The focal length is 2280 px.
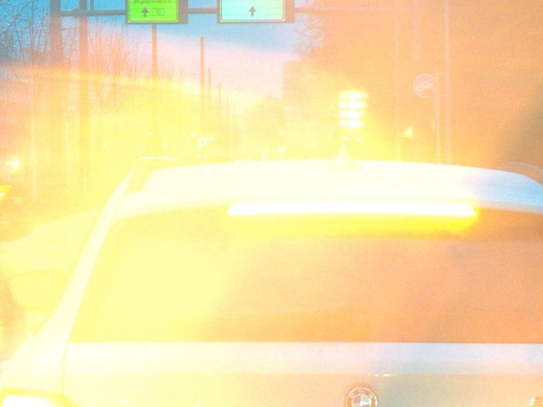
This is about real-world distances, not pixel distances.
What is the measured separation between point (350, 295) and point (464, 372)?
0.29m

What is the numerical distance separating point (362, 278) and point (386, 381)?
0.74 feet

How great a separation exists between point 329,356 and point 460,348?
0.29 m

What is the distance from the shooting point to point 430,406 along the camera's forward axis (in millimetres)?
4871

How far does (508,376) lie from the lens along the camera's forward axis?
16.1 ft

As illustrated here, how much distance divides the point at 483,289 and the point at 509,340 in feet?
0.41

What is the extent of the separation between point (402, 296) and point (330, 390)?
25 cm

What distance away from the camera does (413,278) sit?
4.92 meters

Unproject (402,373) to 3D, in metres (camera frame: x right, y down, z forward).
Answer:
(0.28, 0.36, 4.88)

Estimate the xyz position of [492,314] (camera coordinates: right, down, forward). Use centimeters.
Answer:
(48, 24, 491)

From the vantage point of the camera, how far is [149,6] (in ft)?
226

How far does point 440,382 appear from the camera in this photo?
4.90 m

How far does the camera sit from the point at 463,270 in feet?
16.1

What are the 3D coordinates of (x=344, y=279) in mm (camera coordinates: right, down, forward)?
(159, 163, 4939)

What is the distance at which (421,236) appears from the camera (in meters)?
4.88

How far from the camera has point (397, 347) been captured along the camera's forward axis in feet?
16.0

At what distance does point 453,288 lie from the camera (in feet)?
16.0

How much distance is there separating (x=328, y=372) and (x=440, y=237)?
0.38 meters
